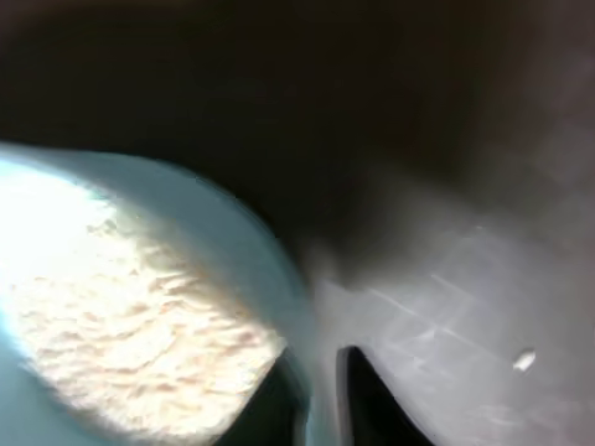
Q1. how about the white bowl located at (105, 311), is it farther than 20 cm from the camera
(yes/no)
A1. no

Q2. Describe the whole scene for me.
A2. A pale blue bowl holding a lumpy, cream-coloured food that looks like rice or oats sits at the left, with dark gripper tips near its rim. The grey surface beside it has light scratch-like marks and a small white bit on it. The upper part of the view is very dark and blurry.

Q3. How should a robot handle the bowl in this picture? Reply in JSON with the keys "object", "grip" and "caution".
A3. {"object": "pale blue bowl", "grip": "hold it by the rim with a gentle, firm pinch", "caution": "keep it level so the contents don't spill"}

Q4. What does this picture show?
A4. It shows a close view of a pale blue bowl of lumpy, cream-coloured food on a grey surface, with dark gripper tips at the bowl's edge.

